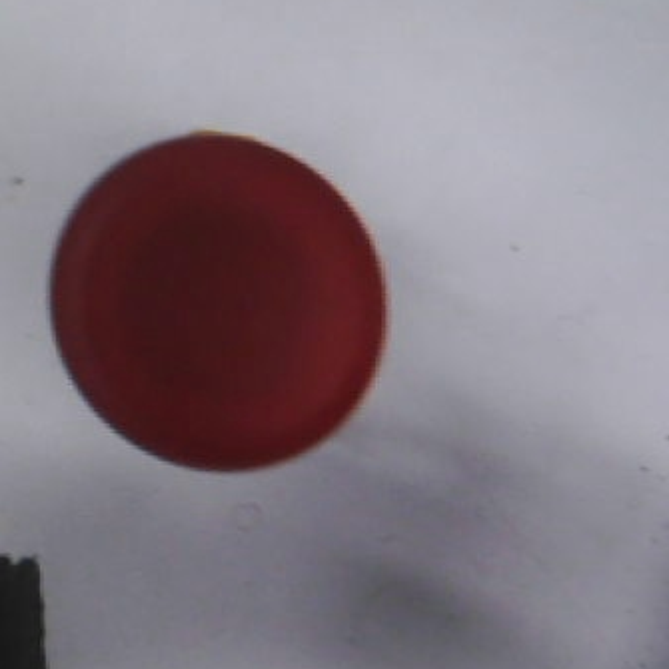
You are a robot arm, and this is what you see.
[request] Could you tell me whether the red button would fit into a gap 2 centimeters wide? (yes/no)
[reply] no
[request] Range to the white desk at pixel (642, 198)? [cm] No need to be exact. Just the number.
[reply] 19
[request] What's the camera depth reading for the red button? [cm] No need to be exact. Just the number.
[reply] 11
